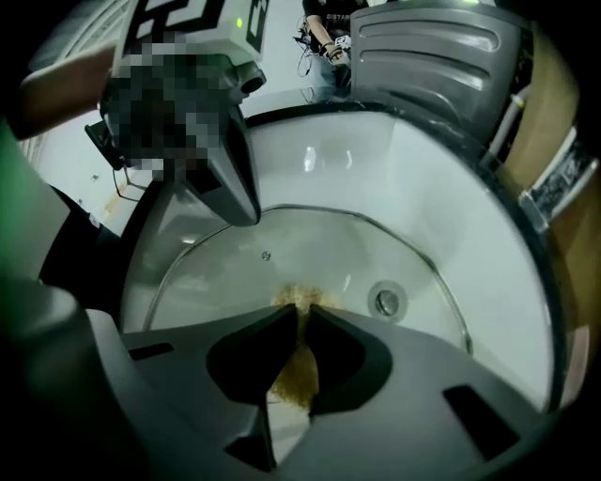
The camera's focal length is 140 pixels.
<question>Measure the straight-line distance from the tan scourer at <298, 298> to the spot at <399, 276>.
a. 13.1 in
b. 6.0 in
c. 28.6 in
d. 62.6 in</question>
<answer>b. 6.0 in</answer>
<question>Distance of the tan scourer at <298, 298> from the lens?
a. 4.7 in
b. 9.4 in
c. 37.0 in
d. 18.6 in</question>
<answer>a. 4.7 in</answer>
<question>How far is the spot at <341, 232> from me, looking through this camera?
a. 7.7 in
b. 3.6 in
c. 16.6 in</question>
<answer>a. 7.7 in</answer>
<question>How far away does the spot at <324, 234> sit from the point where this was shot?
a. 7.6 in
b. 14.6 in</question>
<answer>a. 7.6 in</answer>
<question>The spot at <237, 205> and the spot at <324, 234>: distance?
a. 4.8 in
b. 2.6 in</question>
<answer>a. 4.8 in</answer>
